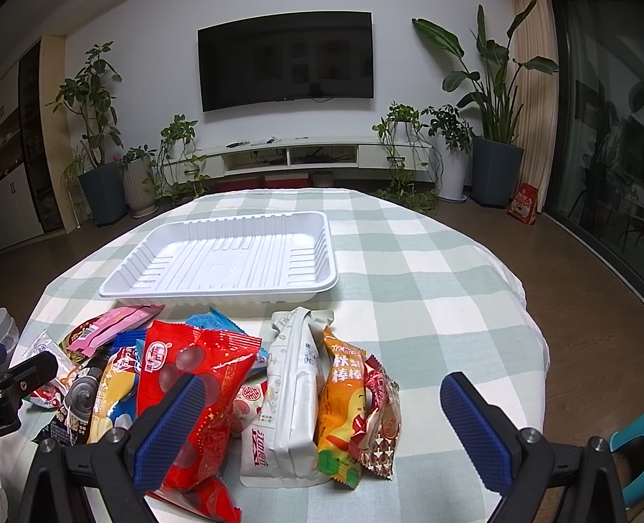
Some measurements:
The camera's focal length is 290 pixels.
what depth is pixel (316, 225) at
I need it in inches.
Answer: 16.4in.
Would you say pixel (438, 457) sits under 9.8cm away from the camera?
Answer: No.
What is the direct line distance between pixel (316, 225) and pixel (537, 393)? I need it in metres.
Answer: 0.347m.
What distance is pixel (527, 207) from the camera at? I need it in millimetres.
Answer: 1714mm.
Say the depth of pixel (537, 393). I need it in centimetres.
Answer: 16.5cm.
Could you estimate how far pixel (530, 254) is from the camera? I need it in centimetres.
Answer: 142.4cm.
